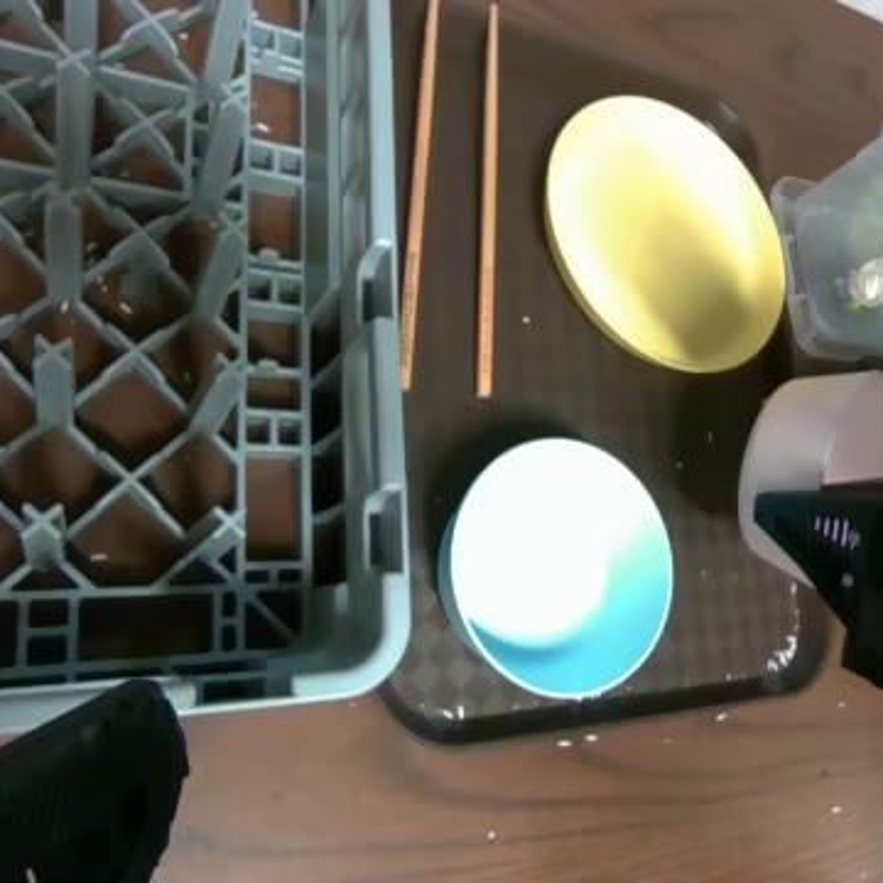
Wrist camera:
Which direction, left or right, aligns the end effector with the grey dish rack seen at (87, 320)? Answer in JSON.
Answer:
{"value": "left"}
Is the gripper going to be short of the light blue bowl seen at (555, 550) even after moving 5.5 inches in the direction it points? Answer in JSON.
Answer:
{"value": true}
Depth to the grey dish rack seen at (87, 320), please. In inches, please. Answer in JSON.
Answer:
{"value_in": 12.7}
